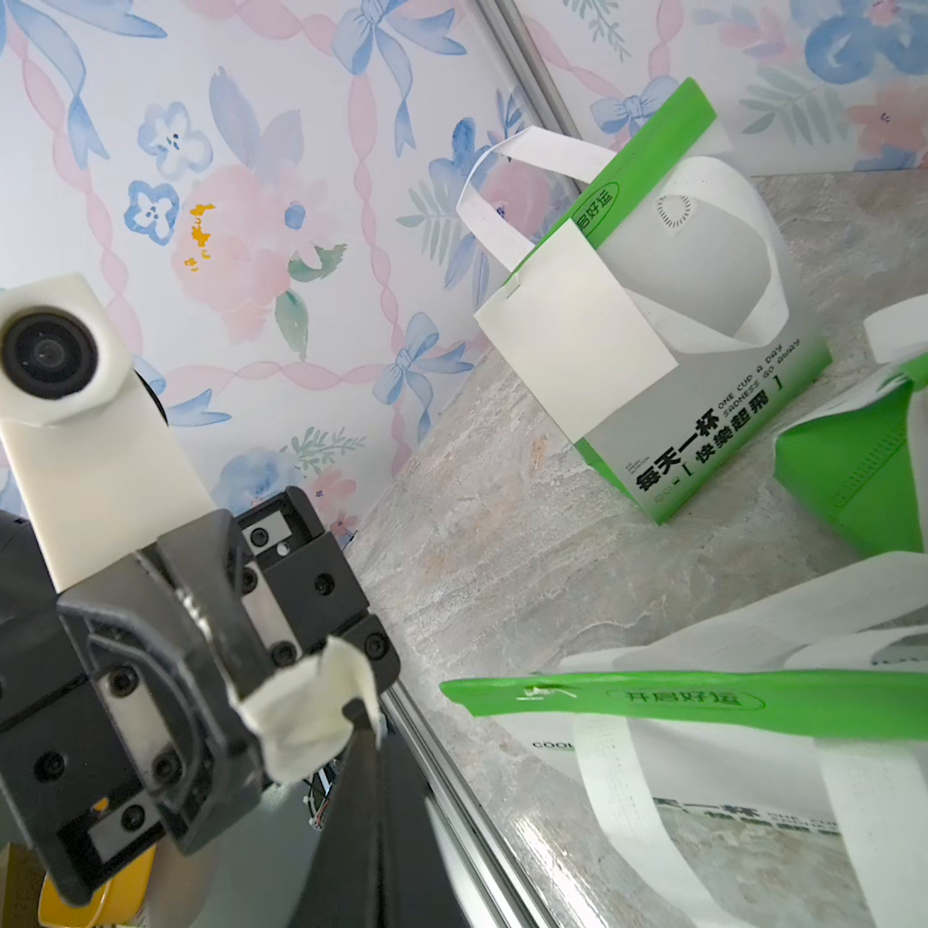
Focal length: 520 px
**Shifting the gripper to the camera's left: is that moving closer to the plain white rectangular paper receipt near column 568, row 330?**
No

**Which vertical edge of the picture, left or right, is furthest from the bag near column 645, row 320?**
Left

